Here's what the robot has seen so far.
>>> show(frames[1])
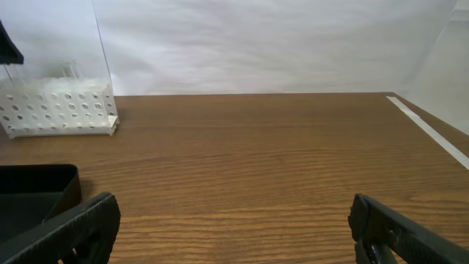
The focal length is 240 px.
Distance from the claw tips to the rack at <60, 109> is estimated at 44.7 cm.
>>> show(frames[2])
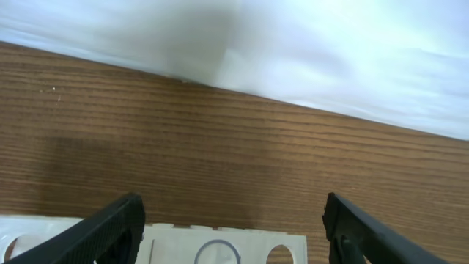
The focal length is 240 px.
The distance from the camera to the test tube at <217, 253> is 12.2 cm.
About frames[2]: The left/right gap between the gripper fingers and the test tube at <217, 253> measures 0.9 cm to the left.
